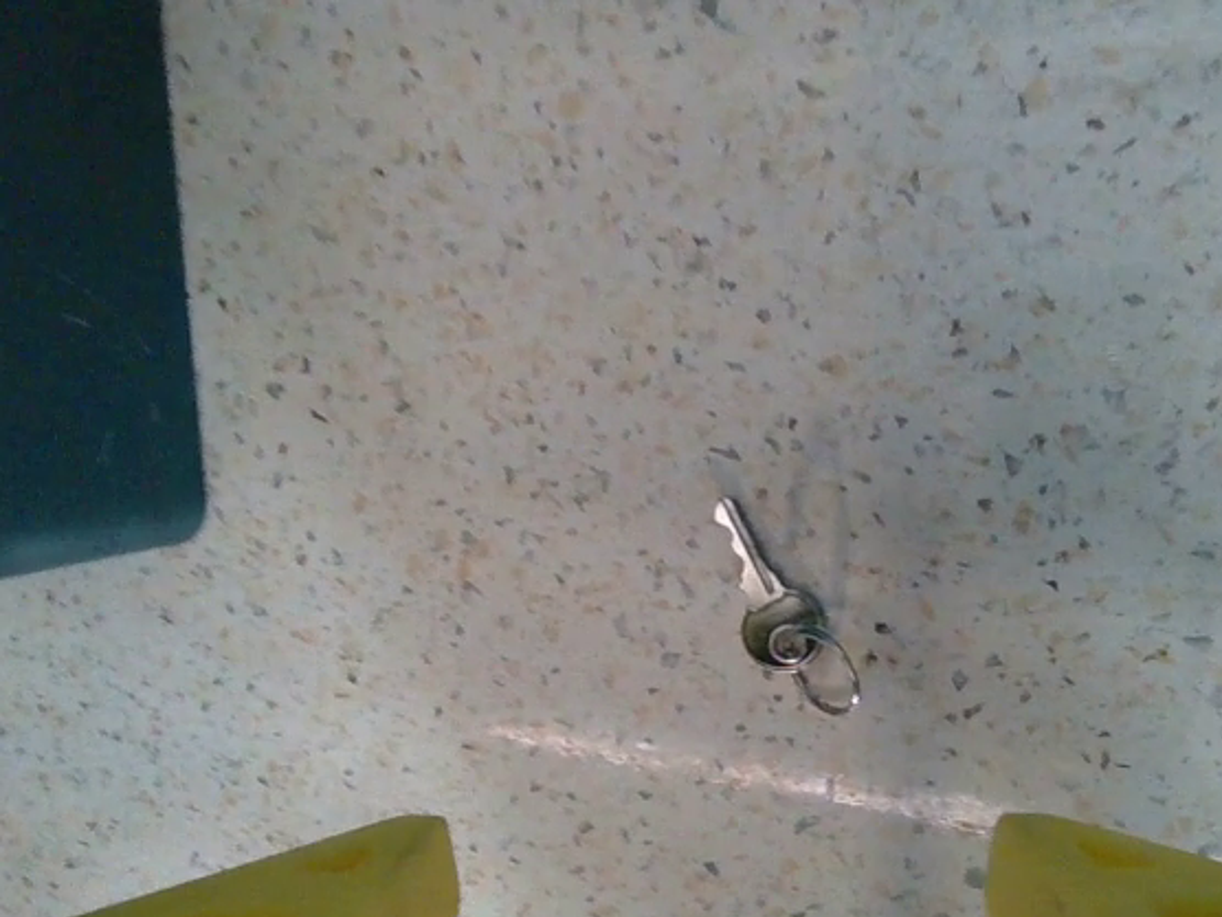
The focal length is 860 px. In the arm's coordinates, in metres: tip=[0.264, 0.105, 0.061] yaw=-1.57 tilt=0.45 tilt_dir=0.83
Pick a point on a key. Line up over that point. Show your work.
Key: pixel (759, 590)
Where the gripper would land: (827, 694)
Error right in the picture ≈ -0.011 m
Error up in the picture ≈ 0.017 m
Picture right, in the arm's axes = (cos(yaw), sin(yaw)) = (cos(-1.57), sin(-1.57)) = (0.001, -1.000)
Picture up, in the arm's axes = (-sin(yaw), cos(yaw)) = (1.000, 0.001)
Move = error right × picture right + error up × picture up = -0.011 × (0.001, -1.000) + 0.017 × (1.000, 0.001) = (0.017, 0.011) m
New position = tip + move = (0.264, 0.105) + (0.017, 0.011) = (0.281, 0.116) m
Length of the move = √(0.017² + 0.011²) = 0.02025 m
Lined up before the move (within 0.02 m)? 0.02025 ≥ 0.02, so no
